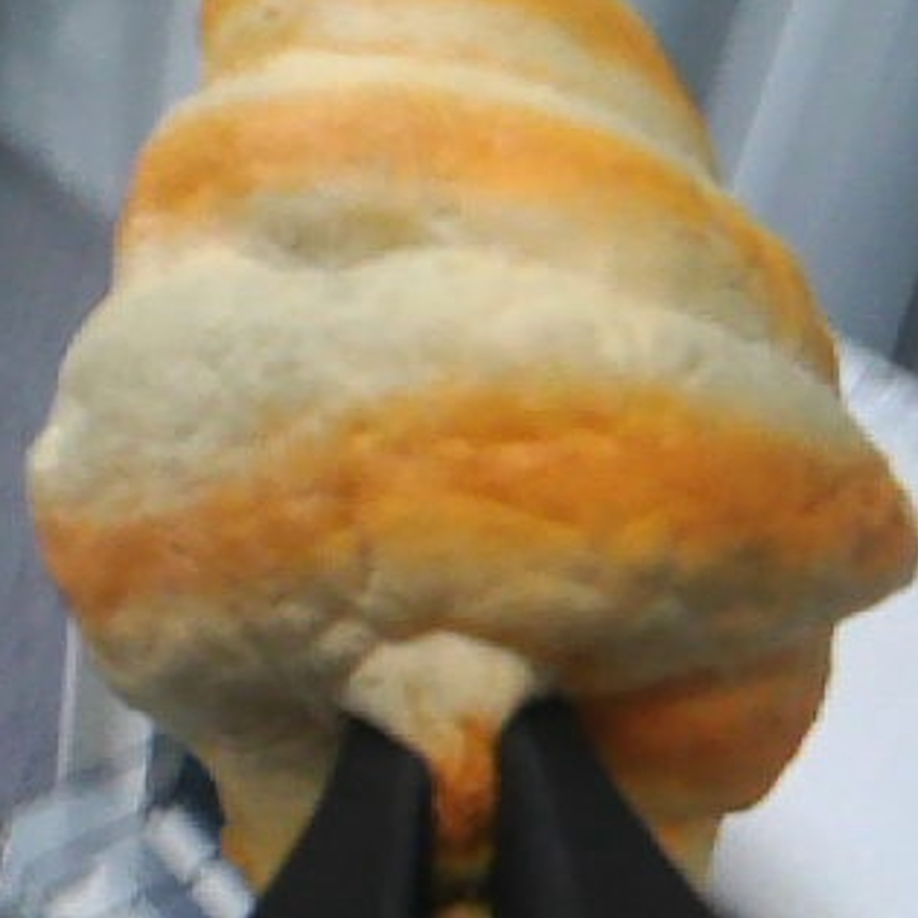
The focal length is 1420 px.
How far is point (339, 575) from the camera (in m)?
0.10
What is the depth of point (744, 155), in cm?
49.0
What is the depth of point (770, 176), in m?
0.48
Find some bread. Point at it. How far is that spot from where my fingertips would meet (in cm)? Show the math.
Where the fingertips would meet: at (474, 811), depth ≈ 11.7 cm
Bread: at (450, 418), depth ≈ 10.1 cm
Forward = object depth - fingertip depth = 10.1 - 11.7 = -1.6 cm
Right of the fingertips ≈ -0.2 cm
Down from the fingertips ≈ -3.2 cm
Total distance = √(forward² + right² + down²) = √((-1.6)² + (-0.2)² + (-3.2)²) = 3.6 cm
